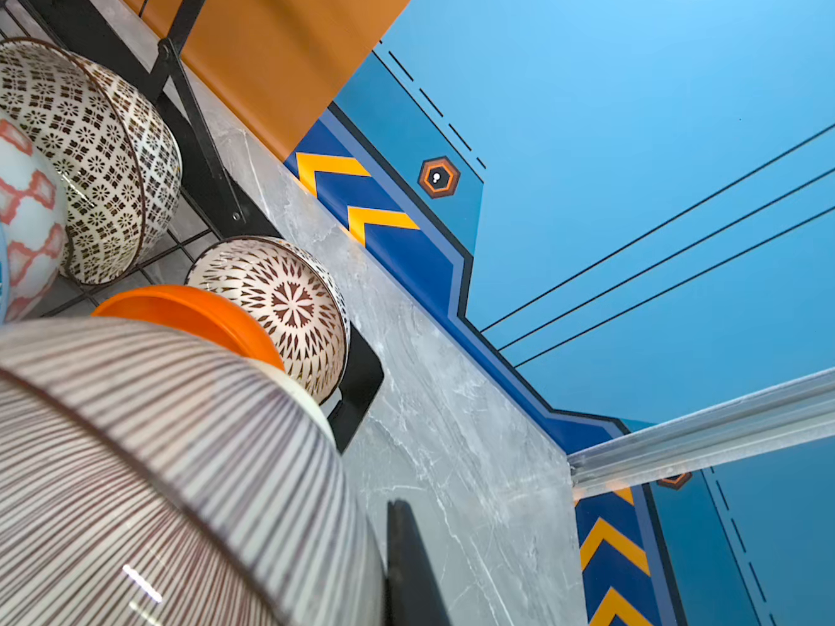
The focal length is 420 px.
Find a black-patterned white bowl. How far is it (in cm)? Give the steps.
Position in the image: (270, 275)
Edge pixels: (220, 243), (346, 357)
Apparent size = √((346 − 220)² + (357 − 243)²) = 170 px
Physical size ≈ 9.8 cm
Distance from the camera = focal length × physical size ÷ apparent size = 420 × 9.8 ÷ 170 = 24.2 cm
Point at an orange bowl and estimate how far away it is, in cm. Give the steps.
Position in the image: (182, 307)
Edge pixels: (118, 294), (270, 338)
Apparent size = √((270 − 118)² + (338 − 294)²) = 158 px
Physical size ≈ 7.2 cm
Distance from the camera = focal length × physical size ÷ apparent size = 420 × 7.2 ÷ 158 = 19.1 cm
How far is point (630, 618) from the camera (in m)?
0.494
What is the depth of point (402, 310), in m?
0.501
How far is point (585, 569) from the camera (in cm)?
56.6
